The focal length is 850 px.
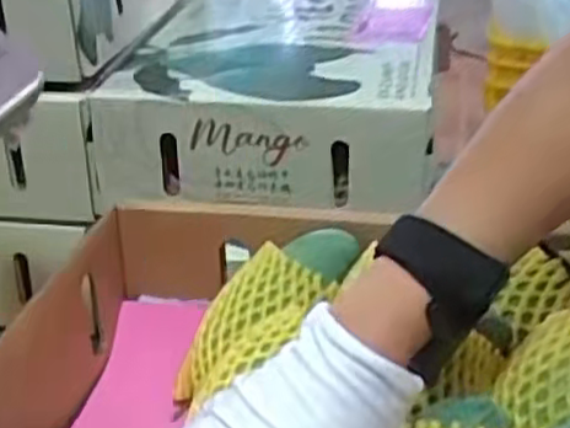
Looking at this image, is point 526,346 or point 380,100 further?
point 380,100

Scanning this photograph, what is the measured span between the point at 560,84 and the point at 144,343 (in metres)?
0.333

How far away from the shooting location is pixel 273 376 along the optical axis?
39.2 cm

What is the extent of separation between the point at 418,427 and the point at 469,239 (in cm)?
9.4

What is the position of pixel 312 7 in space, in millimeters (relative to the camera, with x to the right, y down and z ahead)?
(32, -240, 1003)

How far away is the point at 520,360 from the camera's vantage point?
0.450 meters

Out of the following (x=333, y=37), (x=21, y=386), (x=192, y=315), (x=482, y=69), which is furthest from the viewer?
(x=482, y=69)

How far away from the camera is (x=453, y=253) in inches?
14.81

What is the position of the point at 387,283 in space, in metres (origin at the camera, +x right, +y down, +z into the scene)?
(0.047, 0.032, 0.389)

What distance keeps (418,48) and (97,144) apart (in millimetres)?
316

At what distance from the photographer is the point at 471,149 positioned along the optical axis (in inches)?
15.50

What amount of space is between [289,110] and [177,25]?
1.074 feet

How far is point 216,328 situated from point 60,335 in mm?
102

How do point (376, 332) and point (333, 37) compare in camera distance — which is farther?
point (333, 37)

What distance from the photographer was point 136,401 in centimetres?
55.5

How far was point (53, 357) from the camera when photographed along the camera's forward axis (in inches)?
21.71

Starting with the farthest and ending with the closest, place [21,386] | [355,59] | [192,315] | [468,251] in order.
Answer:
[355,59] > [192,315] > [21,386] > [468,251]

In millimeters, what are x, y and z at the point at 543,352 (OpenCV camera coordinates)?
(134, 72, 445)

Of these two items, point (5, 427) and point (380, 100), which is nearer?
point (5, 427)

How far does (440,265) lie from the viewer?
377 millimetres

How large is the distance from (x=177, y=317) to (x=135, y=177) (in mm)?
207

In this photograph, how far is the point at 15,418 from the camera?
556mm

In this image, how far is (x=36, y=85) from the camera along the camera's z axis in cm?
52.8
